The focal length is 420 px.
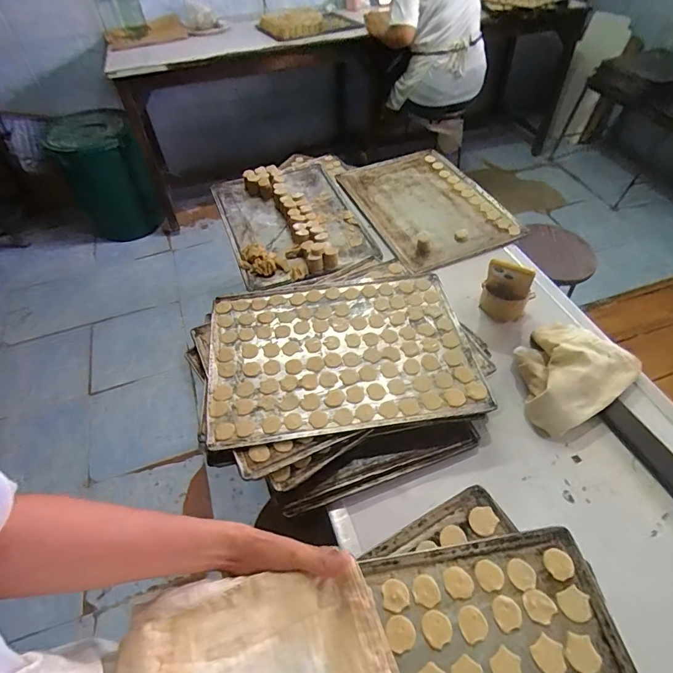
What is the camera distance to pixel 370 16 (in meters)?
2.222

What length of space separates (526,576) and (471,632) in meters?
0.084

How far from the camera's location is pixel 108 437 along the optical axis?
1608mm

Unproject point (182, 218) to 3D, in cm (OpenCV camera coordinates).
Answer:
(-88.2, -67.7, 242.6)

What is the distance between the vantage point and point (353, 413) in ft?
2.209

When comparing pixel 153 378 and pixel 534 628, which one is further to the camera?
pixel 153 378

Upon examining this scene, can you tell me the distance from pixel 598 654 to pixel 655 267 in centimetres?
223.6

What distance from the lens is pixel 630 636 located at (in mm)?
534

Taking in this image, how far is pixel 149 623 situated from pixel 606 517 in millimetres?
619

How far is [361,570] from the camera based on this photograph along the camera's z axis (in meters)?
0.468

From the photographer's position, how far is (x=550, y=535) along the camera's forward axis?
19.06 inches

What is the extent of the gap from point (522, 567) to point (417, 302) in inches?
19.35

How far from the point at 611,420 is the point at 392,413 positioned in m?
0.378

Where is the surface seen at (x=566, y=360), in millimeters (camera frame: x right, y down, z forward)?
(395, 41, 725)

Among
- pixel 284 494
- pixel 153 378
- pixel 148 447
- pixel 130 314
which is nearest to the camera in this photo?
pixel 284 494

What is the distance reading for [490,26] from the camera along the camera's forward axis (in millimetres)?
2306

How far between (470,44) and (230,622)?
7.363 ft

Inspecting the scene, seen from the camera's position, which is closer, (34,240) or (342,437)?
(342,437)

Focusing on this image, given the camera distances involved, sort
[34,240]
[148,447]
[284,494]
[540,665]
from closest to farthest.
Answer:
[540,665], [284,494], [148,447], [34,240]

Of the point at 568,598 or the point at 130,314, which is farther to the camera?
the point at 130,314

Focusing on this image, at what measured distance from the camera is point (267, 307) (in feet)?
2.724

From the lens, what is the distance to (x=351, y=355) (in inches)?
29.53

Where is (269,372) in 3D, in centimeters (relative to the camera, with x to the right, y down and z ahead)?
(-11.6, 6.2, 73.2)
